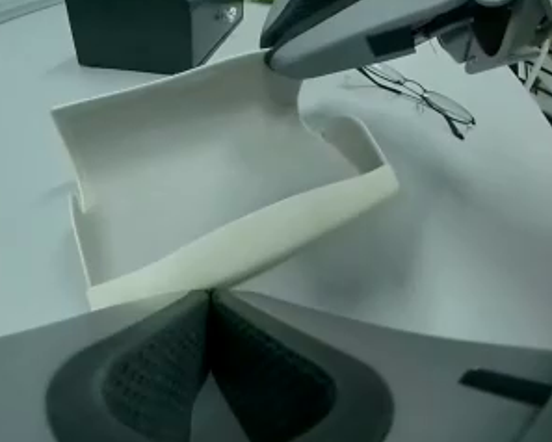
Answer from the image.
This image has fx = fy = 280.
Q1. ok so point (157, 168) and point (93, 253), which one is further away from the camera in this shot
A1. Point (157, 168)

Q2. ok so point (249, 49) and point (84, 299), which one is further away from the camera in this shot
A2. Point (249, 49)

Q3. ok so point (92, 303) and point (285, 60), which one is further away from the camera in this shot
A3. Point (285, 60)

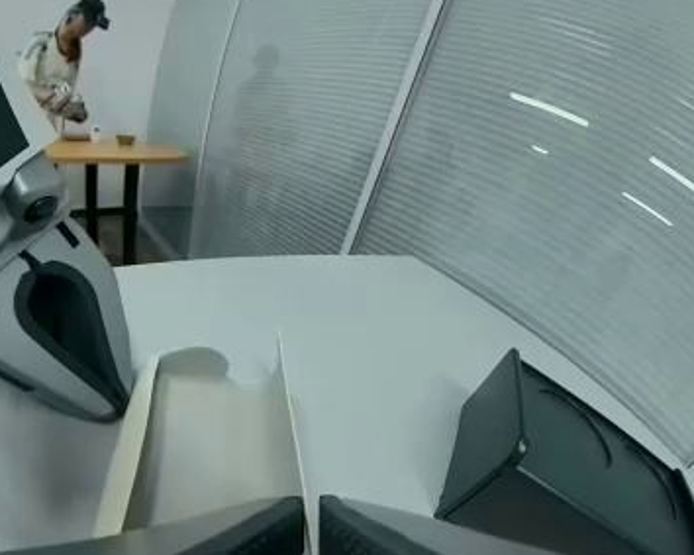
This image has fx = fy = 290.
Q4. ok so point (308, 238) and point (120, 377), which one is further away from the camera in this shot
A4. Point (308, 238)

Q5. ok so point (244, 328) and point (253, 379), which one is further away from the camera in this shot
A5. Point (244, 328)

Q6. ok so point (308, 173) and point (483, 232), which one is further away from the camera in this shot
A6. Point (308, 173)

